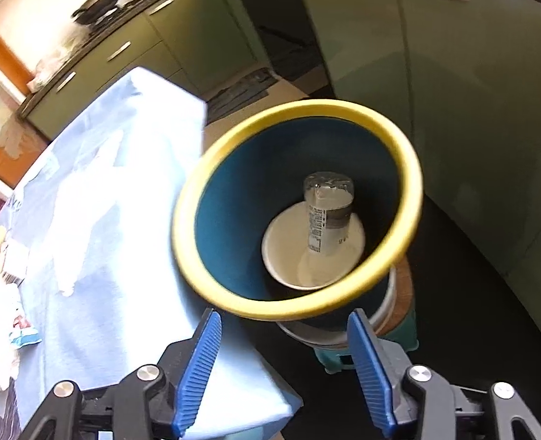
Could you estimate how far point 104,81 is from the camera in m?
1.310

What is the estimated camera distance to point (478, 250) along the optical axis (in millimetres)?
701

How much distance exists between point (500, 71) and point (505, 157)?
0.169 metres

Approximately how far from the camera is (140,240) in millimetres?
247

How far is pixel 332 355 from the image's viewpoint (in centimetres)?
57.1

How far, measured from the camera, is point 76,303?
0.226 m

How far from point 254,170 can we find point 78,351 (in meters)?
0.273

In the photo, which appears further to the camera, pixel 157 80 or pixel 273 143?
pixel 157 80

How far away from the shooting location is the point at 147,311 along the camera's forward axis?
20.6cm

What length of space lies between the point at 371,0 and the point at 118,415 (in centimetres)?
68.9

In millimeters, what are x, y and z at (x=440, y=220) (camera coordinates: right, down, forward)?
(516, -8, 795)

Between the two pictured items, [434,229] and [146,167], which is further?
[434,229]

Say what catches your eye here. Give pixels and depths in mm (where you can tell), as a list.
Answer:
- clear plastic bottle (328, 211)
- small stool (402, 313): 461 mm
- white paper cup (287, 260)

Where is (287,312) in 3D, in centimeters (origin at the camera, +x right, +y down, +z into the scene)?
(1.1, 6.3, 19.7)

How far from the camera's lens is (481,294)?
64.2 cm

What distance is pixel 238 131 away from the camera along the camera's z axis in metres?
0.325

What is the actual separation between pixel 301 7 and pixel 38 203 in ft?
2.807

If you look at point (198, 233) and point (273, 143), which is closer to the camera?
point (198, 233)
